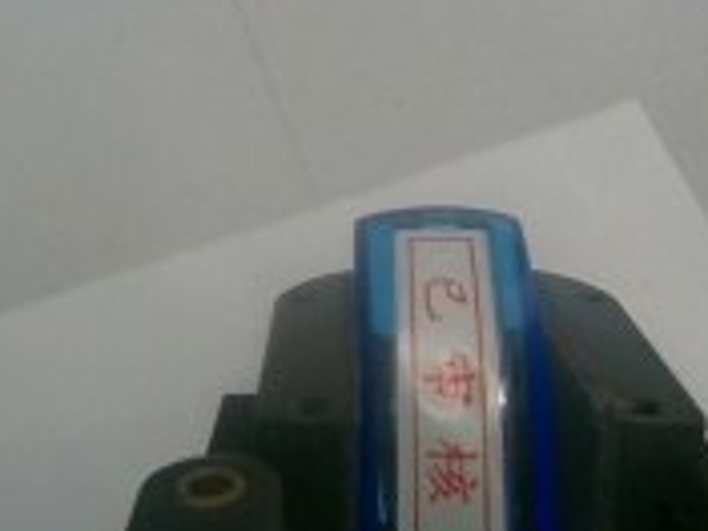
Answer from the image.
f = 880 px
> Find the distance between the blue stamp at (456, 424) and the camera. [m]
I'd say 0.081 m.
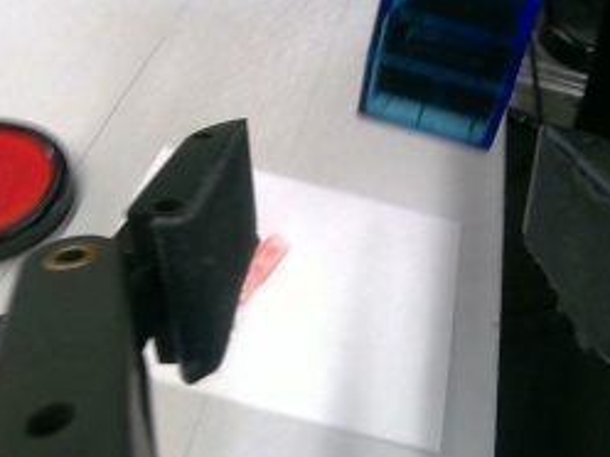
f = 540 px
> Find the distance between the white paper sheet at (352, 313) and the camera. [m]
I'd say 0.222 m.
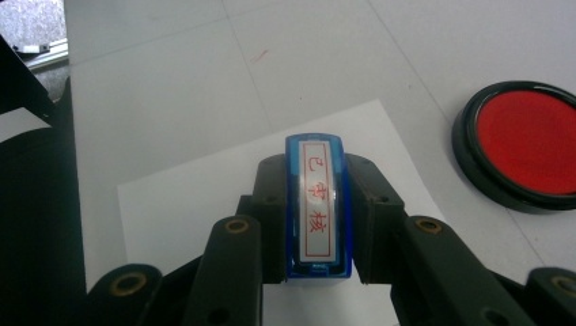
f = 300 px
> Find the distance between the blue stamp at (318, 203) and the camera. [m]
I'd say 0.081 m.
